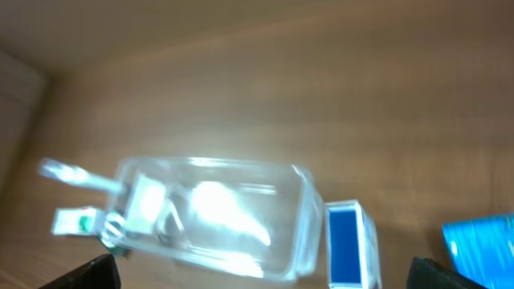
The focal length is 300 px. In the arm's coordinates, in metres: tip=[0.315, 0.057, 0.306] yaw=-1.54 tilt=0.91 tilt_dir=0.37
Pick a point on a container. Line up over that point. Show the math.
Container: pixel (223, 214)
Going straight down, the gripper lands at: (362, 284)
Error right in the image ≈ -0.222 m
Error up in the image ≈ 0.105 m
Image right, in the arm's axes = (cos(yaw), sin(yaw)) = (cos(-1.54), sin(-1.54)) = (0.031, -1.000)
Image up, in the arm's axes = (-sin(yaw), cos(yaw)) = (1.000, 0.031)
Move = error right × image right + error up × image up = -0.222 × (0.031, -1.000) + 0.105 × (1.000, 0.031) = (0.098, 0.225) m
Goal = tip + move = (0.315, 0.057) + (0.098, 0.225) = (0.413, 0.282) m
Length of the move = √(0.098² + 0.225²) = 0.245 m
Lined up before the move (within 0.02 m)? 0.245 ≥ 0.02, so no
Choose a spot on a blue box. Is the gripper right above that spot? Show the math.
Blue box: pixel (494, 244)
Going straight down, the gripper lands at: (362, 284)
Error right in the image ≈ 0.125 m
Error up in the image ≈ 0.038 m
Image right, in the arm's axes = (cos(yaw), sin(yaw)) = (cos(-1.54), sin(-1.54)) = (0.031, -1.000)
Image up, in the arm's axes = (-sin(yaw), cos(yaw)) = (1.000, 0.031)
Move = error right × image right + error up × image up = 0.125 × (0.031, -1.000) + 0.038 × (1.000, 0.031) = (0.042, -0.124) m
Goal = tip + move = (0.315, 0.057) + (0.042, -0.124) = (0.357, -0.067) m
Length of the move = √(0.042² + (-0.124)²) = 0.131 m
Lined up (within 0.02 m)? 0.131 ≥ 0.02, so no
